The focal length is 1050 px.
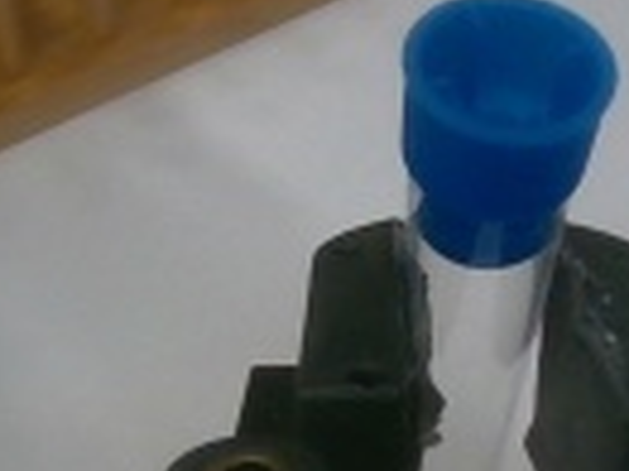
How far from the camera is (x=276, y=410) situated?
3.37 inches

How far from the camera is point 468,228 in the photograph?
0.072 metres

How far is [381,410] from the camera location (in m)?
0.074

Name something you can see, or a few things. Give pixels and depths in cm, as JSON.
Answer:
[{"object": "blue cap", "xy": [506, 136], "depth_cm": 6.4}]

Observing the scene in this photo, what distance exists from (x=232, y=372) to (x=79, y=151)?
0.091 metres

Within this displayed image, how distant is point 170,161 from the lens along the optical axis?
0.310 metres

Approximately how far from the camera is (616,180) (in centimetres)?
30.9

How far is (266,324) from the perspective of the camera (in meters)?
0.272

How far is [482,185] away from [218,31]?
0.904 ft

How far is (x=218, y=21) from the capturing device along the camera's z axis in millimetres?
331

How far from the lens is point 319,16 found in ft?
1.161

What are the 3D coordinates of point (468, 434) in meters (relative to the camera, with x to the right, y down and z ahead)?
(0.014, 0.018, 0.092)

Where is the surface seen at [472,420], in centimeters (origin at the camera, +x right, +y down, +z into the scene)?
(1.4, 1.6, 9.1)
